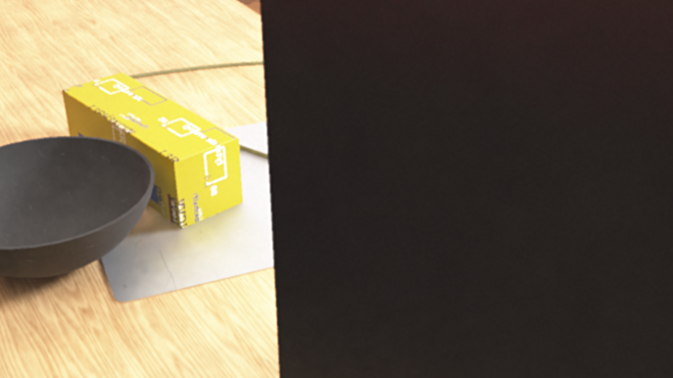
(1) From where this photo was taken, how far away is the bowl located at column 39, row 204? Answer in a sentence.
Solution: The z-distance from the camera to the bowl located at column 39, row 204 is 81 centimeters.
(2) Find out if the box located at column 168, row 143 is farther than 100 centimeters from the camera
Return a boolean.
Solution: false
(3) Along the viewing direction, how far away is point column 113, row 252? Answer in a sentence.
Solution: In this image, the depth of point column 113, row 252 is roughly 77 centimeters.
(4) Which one is closer to the lens, point column 285, row 266 or point column 215, row 211, in this image? Answer in a sentence.
Solution: Looking at point column 285, row 266 and point column 215, row 211, what sits nearer the lens is point column 285, row 266.
(5) What depth would a depth sensor at the camera report for point column 89, row 160? Answer in a sentence.
Solution: Point column 89, row 160 lies at roughly 82 centimeters from the camera.
(6) How far back from the lens is point column 589, row 299? Answer in a sentence.
Solution: Point column 589, row 299 lies at roughly 26 centimeters from the camera.
